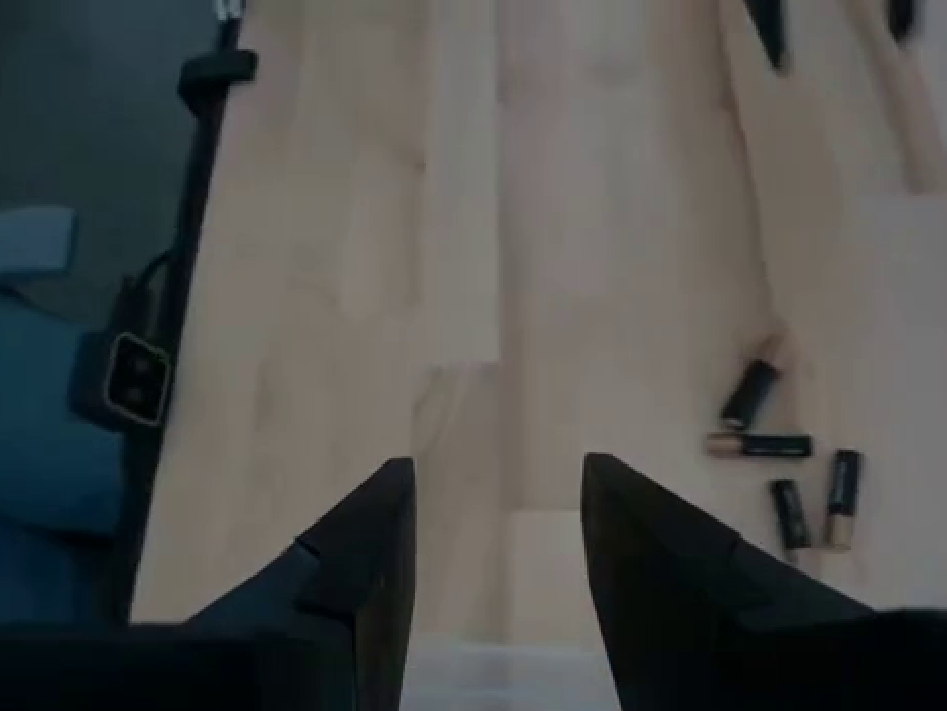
Give me the fingertip distance to the small copper-and-black cylindrical battery at (795, 532). [centimeters] 23.6
can u tell if the black-and-copper battery at (846, 477) is left or right of gripper right
Is the gripper going to be short of the black-and-copper battery at (846, 477) even after moving 30cm in the direction it points? No.
